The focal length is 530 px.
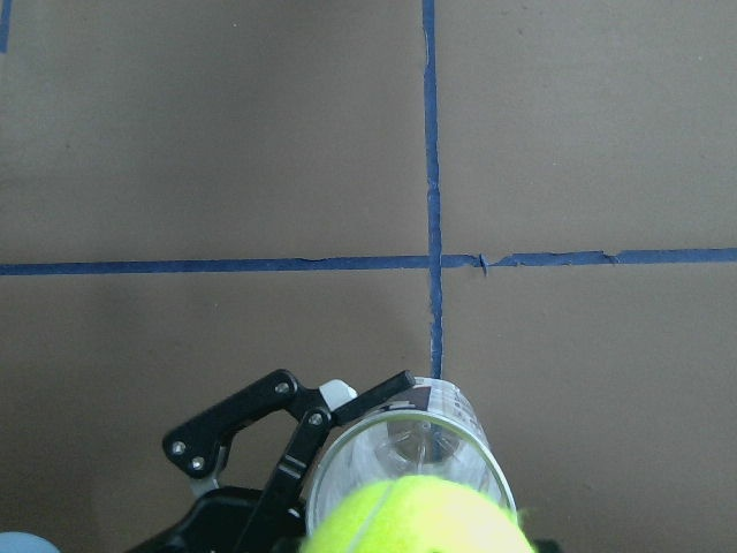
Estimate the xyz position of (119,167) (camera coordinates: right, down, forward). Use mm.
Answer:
(-217, -93, 460)

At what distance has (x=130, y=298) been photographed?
44.4 centimetres

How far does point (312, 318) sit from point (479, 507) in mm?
290

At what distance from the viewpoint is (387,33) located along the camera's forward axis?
44.0 cm

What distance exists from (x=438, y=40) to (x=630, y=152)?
175mm

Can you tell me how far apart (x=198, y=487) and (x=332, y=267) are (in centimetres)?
23.7

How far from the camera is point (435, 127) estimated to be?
42.5 cm

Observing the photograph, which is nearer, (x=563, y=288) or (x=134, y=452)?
(x=563, y=288)

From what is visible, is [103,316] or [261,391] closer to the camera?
[261,391]

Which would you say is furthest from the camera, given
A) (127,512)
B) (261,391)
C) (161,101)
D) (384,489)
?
(161,101)

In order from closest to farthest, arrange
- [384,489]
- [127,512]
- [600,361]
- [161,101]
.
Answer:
[384,489] < [600,361] < [127,512] < [161,101]

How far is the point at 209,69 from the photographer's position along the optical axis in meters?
0.459

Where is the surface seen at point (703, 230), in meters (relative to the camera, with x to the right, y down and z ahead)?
(0.243, -0.032, 0.388)

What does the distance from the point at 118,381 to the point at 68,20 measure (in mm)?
332

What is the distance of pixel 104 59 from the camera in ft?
1.559

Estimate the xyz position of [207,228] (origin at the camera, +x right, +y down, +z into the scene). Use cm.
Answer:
(-13.5, -3.8, 44.2)

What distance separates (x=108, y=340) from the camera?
44.3cm

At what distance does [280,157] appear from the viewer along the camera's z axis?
0.440 metres

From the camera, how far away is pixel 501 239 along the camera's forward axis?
0.407 metres

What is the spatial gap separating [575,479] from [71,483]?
1.289 feet

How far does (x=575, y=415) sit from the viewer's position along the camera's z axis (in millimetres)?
385

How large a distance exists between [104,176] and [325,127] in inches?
7.81

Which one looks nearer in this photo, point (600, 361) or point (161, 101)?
point (600, 361)
